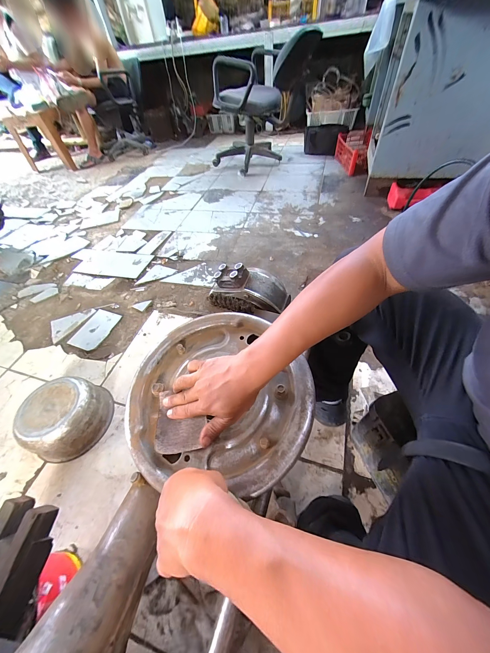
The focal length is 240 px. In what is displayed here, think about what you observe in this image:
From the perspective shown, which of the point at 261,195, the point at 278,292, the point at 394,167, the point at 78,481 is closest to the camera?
the point at 278,292

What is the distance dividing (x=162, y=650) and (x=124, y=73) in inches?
123.53

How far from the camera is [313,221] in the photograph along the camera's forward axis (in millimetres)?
1343

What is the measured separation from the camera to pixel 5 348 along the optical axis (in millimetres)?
951

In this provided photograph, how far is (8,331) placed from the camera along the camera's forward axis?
1004 mm

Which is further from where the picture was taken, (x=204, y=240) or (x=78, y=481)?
(x=204, y=240)

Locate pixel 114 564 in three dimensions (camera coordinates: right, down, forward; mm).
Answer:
(-160, 293, 294)

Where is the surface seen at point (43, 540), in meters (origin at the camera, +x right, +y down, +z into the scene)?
(-0.359, 0.380, 0.425)

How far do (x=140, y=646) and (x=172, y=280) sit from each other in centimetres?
108.1

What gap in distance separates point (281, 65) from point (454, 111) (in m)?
0.937

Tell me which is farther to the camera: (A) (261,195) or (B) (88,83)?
(B) (88,83)

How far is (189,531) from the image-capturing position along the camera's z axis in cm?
18.3

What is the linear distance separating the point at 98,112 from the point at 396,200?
2414mm

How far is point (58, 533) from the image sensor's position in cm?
57.9

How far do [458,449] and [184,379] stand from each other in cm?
36.4

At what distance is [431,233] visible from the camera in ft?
0.757

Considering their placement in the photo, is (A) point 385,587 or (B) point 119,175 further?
(B) point 119,175

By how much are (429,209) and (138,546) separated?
520mm

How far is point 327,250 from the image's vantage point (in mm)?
1189

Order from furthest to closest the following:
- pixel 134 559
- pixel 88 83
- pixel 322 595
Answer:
pixel 88 83
pixel 134 559
pixel 322 595

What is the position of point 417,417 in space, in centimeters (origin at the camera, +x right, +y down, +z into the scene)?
(27.1, 14.3, 37.6)

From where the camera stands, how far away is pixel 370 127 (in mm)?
1655

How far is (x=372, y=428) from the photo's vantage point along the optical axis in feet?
1.677
